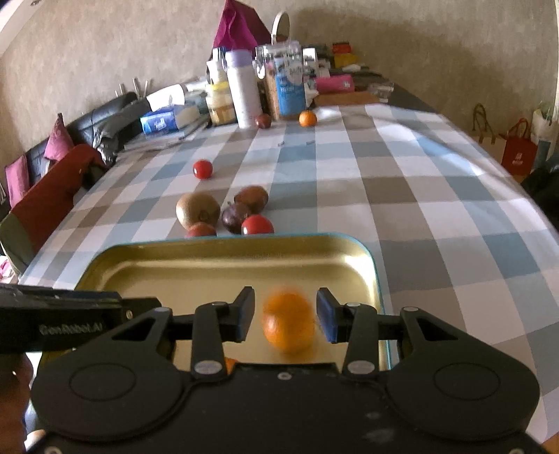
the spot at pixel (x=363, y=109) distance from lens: 22.2 inches
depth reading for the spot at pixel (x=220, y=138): 22.4 inches
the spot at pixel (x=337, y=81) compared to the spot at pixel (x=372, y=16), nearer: the spot at pixel (x=337, y=81)
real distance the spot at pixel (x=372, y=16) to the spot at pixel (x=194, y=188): 63.9 inches
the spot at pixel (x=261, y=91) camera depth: 22.8 inches
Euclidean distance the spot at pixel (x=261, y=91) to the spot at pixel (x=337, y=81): 11.0 inches
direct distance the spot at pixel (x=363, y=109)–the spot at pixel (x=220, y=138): 13.7 inches
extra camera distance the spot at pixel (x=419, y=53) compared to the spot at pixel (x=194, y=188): 33.7 inches
